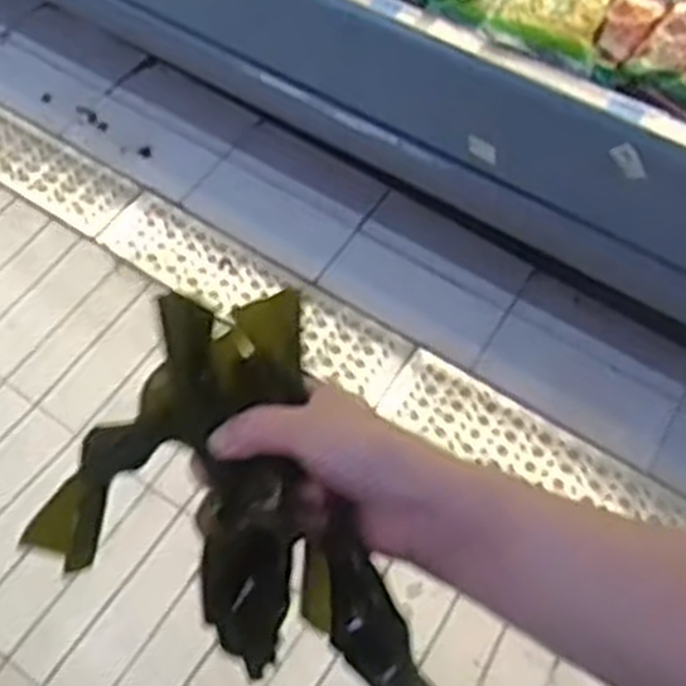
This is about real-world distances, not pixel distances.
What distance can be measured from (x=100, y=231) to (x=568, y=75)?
31.44 inches

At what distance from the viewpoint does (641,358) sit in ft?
5.118

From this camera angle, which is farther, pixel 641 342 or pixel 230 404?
pixel 641 342

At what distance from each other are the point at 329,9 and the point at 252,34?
19.7 centimetres

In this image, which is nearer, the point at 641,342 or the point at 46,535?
the point at 46,535

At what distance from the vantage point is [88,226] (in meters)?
1.655

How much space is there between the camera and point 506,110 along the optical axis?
4.444ft

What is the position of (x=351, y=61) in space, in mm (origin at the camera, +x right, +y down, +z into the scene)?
(13, -418, 1455)

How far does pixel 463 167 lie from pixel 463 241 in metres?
0.195

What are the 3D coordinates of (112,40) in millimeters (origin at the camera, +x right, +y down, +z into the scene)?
(-419, -549, 1746)

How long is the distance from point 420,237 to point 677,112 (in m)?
0.510

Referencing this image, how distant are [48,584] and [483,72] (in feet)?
2.927

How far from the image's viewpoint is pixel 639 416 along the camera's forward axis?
1.533 metres

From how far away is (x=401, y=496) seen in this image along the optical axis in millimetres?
462

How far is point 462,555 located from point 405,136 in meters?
1.123

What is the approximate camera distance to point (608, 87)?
129.5 centimetres

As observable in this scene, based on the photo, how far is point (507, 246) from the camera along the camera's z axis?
5.257ft

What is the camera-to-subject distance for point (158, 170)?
170.1 centimetres

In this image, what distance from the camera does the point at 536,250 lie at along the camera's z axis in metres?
1.555

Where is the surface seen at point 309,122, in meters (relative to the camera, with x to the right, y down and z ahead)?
(-0.054, -0.359, 1.610)

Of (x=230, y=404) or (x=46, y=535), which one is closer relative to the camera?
(x=230, y=404)

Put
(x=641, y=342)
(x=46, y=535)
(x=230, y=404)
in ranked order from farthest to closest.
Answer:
1. (x=641, y=342)
2. (x=46, y=535)
3. (x=230, y=404)

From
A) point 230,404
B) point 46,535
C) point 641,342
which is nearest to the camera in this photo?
point 230,404
